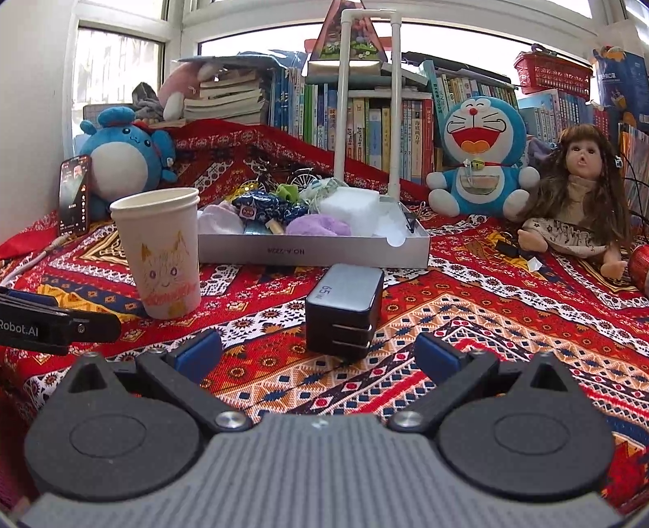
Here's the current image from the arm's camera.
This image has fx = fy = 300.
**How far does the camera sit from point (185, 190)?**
Approx. 238 millimetres.

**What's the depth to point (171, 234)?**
Approx. 202 millimetres.

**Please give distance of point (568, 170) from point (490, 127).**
Approx. 157 millimetres.

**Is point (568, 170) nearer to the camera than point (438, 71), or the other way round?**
Point (568, 170).

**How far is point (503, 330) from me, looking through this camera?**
Approx. 207 millimetres.

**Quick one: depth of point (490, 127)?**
Approx. 434 millimetres.

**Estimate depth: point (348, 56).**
Approx. 532 millimetres.

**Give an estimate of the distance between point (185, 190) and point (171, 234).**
Approx. 57 millimetres.

